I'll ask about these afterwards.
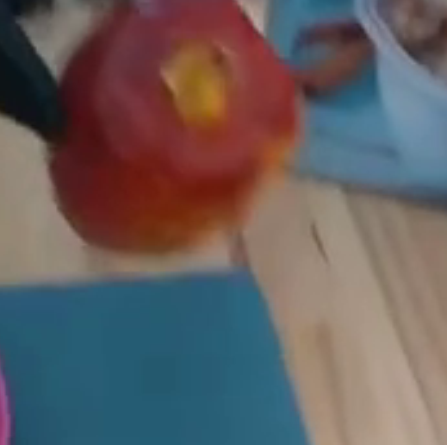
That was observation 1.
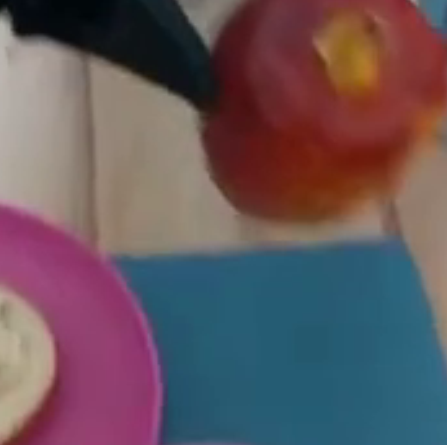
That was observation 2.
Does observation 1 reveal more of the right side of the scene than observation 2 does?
yes

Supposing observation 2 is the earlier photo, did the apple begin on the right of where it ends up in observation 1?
yes

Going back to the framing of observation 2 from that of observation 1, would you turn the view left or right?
left

